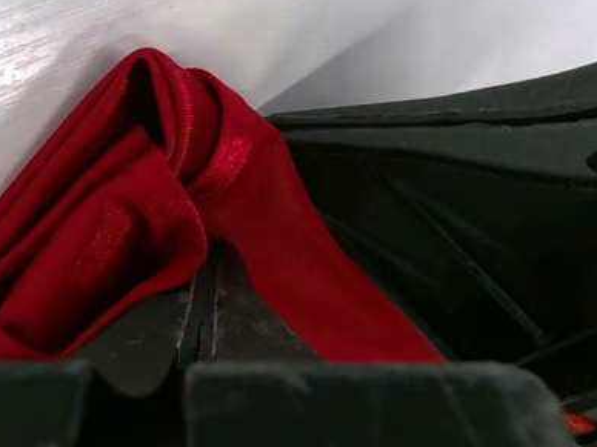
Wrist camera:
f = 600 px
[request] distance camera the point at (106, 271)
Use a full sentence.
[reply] The point at (106, 271) has a depth from the camera of 10.9 centimetres.
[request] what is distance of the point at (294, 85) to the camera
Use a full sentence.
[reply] The point at (294, 85) lies at roughly 15.5 centimetres from the camera.
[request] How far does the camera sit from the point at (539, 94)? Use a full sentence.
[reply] The point at (539, 94) is at a depth of 12.7 centimetres.
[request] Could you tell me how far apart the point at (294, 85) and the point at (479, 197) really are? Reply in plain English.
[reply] Straight-line distance, the point at (294, 85) to the point at (479, 197): 5.6 centimetres.
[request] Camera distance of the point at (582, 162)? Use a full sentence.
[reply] The camera is separated from the point at (582, 162) by 11.0 centimetres.
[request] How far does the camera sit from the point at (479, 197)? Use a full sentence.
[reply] The point at (479, 197) sits 12.8 centimetres from the camera.
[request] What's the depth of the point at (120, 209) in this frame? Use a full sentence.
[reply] The camera depth at the point at (120, 209) is 10.8 centimetres.
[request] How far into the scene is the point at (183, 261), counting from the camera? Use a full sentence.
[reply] The depth of the point at (183, 261) is 11.3 centimetres.
